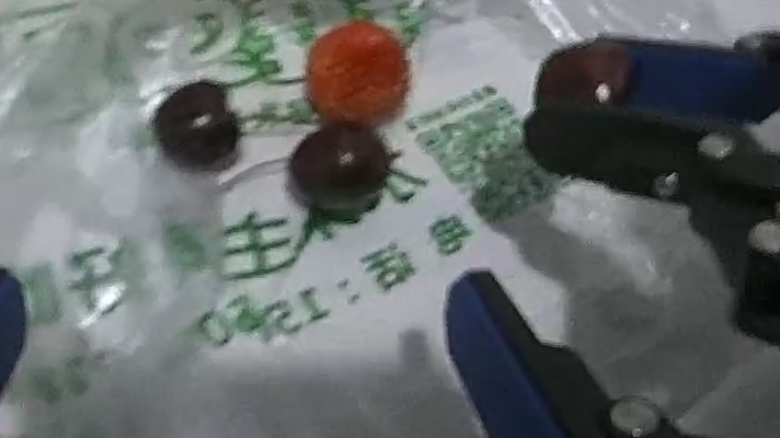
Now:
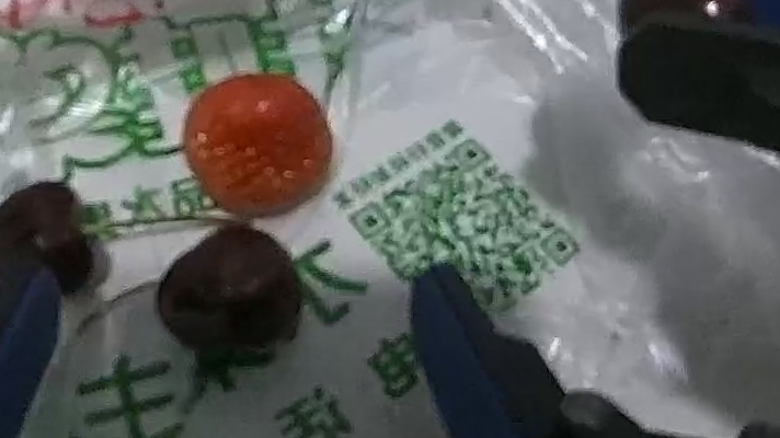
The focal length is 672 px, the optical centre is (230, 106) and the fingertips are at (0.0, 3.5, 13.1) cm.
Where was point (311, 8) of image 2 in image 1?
out of view
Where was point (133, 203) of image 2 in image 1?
[258, 112]
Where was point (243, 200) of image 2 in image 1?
[345, 112]
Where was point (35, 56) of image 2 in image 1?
[188, 2]
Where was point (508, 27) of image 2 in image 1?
[534, 24]
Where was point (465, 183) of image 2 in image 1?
[497, 126]
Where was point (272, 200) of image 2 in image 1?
[365, 114]
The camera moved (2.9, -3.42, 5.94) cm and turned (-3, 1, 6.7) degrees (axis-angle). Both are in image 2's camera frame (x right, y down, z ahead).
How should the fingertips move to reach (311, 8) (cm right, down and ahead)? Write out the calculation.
Match in image 1: out of view, so can't triangulate
Depth by eye: about 19.1 cm
Right of the camera = (x - centre x) * depth / focal length = (311 - 230) * 19.1 / 672 = 2.3 cm
Down from the camera = (y - centre y) * depth / focal length = (8 - 106) * 19.1 / 672 = -2.8 cm
Offset = (right, down, depth) - fingertips = (2.3, -2.8, 19.1) - (0.0, 3.5, 13.1) = (2.3, -6.3, 6.0) cm
Between the fingers? no
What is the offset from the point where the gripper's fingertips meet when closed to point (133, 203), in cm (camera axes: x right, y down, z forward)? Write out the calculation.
Match in image 1: (258, 112)
Lens distortion: small
With the camera's turn undone = (258, 112) rotated by (3, -1, -6.7) degrees = (245, 74)
Disparity in y = 74 - 203 = -129 px
Pixels from centre = 74 - 106 = -32 px
Depth = (focal length * move down - pixels from centre * move ahead) / disparity = (672 * (-3.42) - (-32) * 5.94) / (-129) = (-2298.24 - (-190.08)) / (-129) = -2108.16 / (-129) = 16.3 cm
Right of the camera = (x - centre x) * depth / focal length = (133 - 230) * 16.3 / 672 = -2.4 cm
Down from the camera = (y - centre y) * depth / focal length = (203 - 106) * 16.3 / 672 = 2.4 cm
Offset = (right, down, depth) - fingertips = (-2.4, 2.4, 16.3) - (0.0, 3.5, 13.1) = (-2.4, -1.1, 3.2) cm
Between the fingers? no
